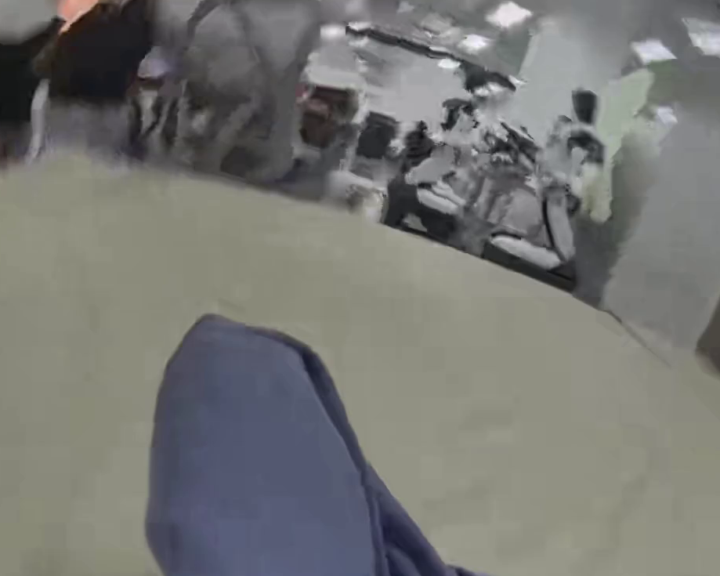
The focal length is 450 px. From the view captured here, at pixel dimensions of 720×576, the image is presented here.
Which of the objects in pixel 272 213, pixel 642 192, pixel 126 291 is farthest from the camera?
pixel 642 192

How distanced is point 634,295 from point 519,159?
4.216 feet

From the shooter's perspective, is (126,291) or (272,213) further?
(272,213)

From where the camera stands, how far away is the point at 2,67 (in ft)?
4.210

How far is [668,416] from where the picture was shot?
55.1cm

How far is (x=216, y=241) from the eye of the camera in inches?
25.30

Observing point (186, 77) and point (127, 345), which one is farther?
point (186, 77)

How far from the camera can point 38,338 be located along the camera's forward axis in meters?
0.308

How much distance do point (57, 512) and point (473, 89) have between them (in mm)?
4030

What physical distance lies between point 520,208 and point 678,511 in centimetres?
368.0

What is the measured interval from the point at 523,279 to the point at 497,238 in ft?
6.812

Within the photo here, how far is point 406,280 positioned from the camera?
71.7 cm

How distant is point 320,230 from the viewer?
0.867 m

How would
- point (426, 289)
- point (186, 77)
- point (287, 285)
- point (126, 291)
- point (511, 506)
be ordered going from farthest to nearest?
point (186, 77), point (426, 289), point (287, 285), point (126, 291), point (511, 506)

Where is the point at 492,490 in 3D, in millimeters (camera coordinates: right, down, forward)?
(100, 142, 293)

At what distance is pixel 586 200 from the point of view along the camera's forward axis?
128.06 inches

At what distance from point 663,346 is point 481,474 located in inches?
36.99

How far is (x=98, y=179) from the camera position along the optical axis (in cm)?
88.5

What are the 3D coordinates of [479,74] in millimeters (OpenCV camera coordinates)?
(1023, -1881, 3582)

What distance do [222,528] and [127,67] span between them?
1.694 meters

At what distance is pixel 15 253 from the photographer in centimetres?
44.8

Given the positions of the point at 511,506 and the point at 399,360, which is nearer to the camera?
the point at 511,506

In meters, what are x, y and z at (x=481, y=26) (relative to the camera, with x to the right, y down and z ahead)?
(1.994, -4.374, 6.541)
